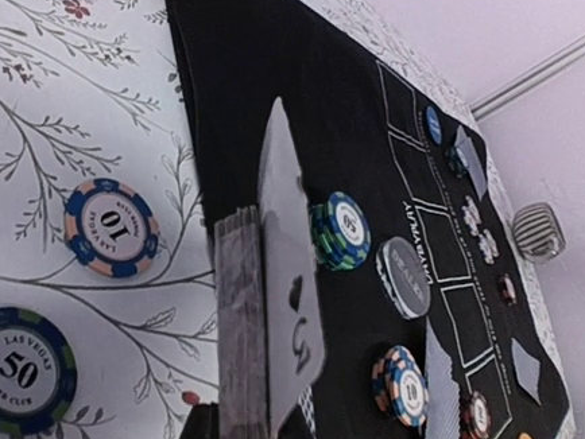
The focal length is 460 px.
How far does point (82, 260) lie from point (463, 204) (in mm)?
481

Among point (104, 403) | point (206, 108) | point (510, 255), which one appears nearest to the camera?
point (104, 403)

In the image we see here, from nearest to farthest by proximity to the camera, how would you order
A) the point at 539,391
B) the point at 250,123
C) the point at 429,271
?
1. the point at 250,123
2. the point at 429,271
3. the point at 539,391

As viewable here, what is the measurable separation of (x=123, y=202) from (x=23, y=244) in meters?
0.05

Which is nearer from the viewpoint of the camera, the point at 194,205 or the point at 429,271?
the point at 194,205

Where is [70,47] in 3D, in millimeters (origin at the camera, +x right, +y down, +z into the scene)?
(-100, -78, 181)

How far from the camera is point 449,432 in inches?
11.31

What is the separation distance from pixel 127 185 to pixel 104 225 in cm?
2.5

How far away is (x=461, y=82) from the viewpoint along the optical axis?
877 mm

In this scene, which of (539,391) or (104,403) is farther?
(539,391)

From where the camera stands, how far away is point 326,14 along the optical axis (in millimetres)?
469

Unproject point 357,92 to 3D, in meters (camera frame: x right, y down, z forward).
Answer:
(0.058, -0.109, 0.384)

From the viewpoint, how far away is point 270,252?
0.09 metres

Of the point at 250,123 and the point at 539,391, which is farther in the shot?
the point at 539,391

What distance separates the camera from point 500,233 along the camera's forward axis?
2.089ft

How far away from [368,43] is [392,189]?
24.7cm

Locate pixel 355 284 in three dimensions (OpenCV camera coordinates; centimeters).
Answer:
(3.8, 3.9, 27.4)

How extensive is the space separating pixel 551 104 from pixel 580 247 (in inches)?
12.03

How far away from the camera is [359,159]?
349 millimetres

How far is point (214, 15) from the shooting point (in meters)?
0.27

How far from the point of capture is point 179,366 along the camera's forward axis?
16.3 cm

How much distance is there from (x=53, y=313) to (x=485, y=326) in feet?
1.37

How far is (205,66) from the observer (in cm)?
24.2
